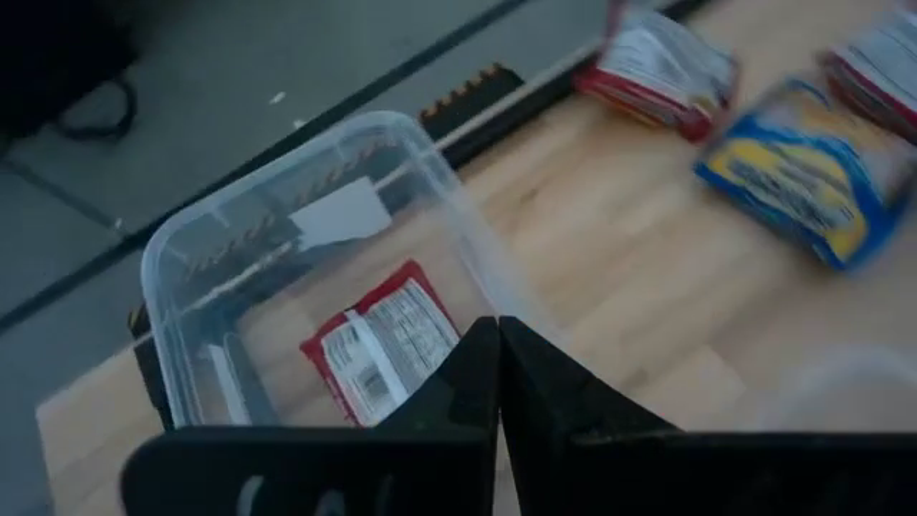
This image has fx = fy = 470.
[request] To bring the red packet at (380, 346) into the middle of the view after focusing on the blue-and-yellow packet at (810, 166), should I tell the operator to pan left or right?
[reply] left
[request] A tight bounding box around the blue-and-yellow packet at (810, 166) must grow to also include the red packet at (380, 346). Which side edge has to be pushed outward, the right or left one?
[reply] left
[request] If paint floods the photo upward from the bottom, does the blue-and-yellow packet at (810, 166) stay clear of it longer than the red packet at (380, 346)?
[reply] yes
